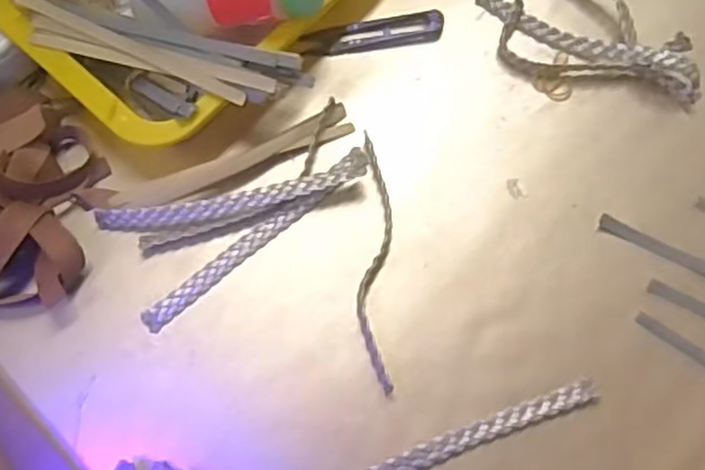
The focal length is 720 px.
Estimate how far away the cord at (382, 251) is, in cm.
44.1
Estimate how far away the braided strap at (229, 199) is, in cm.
46.4
